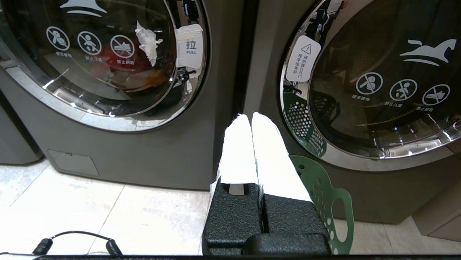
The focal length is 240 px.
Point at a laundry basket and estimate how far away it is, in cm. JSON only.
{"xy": [324, 193], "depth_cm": 64.2}
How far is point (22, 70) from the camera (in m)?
0.593
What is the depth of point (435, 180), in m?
0.690
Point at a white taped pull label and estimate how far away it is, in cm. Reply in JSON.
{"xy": [306, 49], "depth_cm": 48.0}
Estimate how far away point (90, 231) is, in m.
0.771
